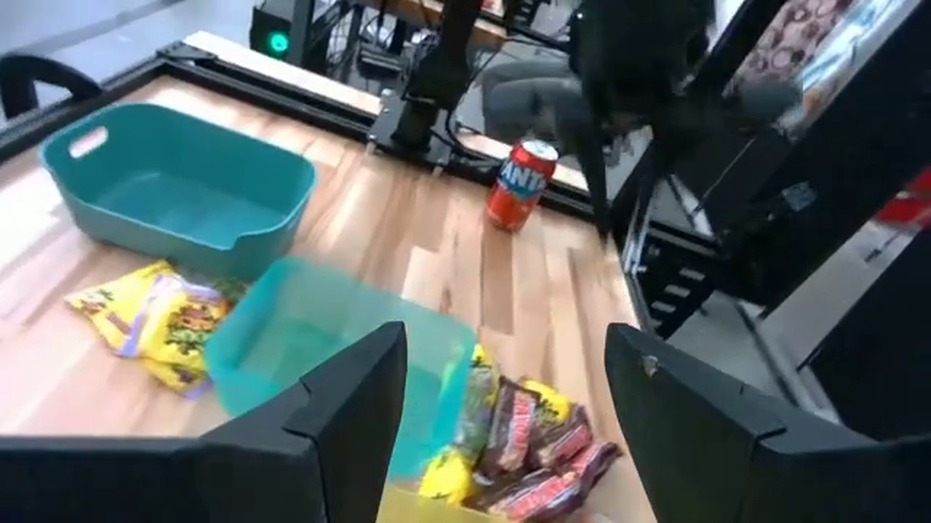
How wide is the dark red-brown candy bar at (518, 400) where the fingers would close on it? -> Roughly 0.031 m.
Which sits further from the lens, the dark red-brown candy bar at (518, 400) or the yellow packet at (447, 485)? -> That would be the dark red-brown candy bar.
